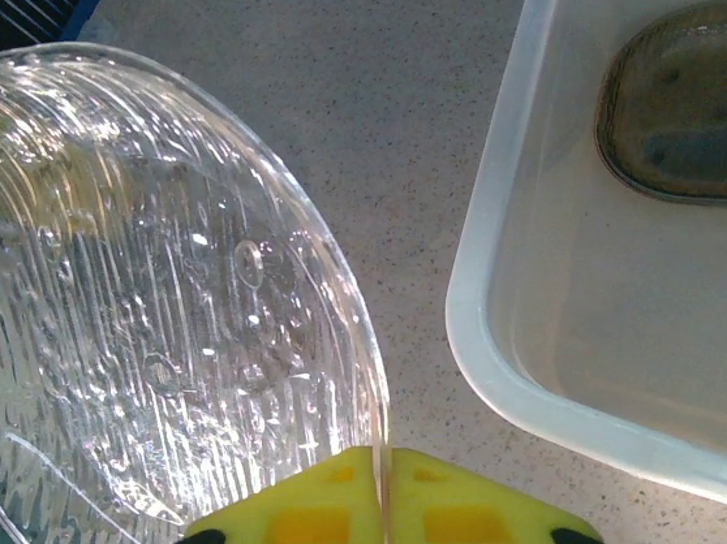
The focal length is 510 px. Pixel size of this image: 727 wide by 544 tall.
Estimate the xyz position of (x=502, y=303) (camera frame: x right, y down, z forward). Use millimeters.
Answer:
(52, 12, 189)

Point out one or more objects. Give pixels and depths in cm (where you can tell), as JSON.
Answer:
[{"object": "plate", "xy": [155, 320]}, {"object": "bin", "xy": [478, 333], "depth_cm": 17.1}]

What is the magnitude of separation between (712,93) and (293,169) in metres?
0.324

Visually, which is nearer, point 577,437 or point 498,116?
point 577,437

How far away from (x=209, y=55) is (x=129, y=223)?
502 mm

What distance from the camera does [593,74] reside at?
1.247ft

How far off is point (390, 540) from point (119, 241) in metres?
0.109

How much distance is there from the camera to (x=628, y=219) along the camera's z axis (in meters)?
0.334

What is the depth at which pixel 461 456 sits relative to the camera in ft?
1.075

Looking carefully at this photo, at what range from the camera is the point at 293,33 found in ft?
1.734

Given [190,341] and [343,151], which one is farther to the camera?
[343,151]

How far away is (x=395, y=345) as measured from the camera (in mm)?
371

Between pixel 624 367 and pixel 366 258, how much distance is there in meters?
0.199

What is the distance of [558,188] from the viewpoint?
0.364m

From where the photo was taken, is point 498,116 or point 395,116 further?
point 395,116

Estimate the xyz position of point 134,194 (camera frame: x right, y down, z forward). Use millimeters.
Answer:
(-58, -20, 132)

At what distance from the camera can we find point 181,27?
1.991 ft

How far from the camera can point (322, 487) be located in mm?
75
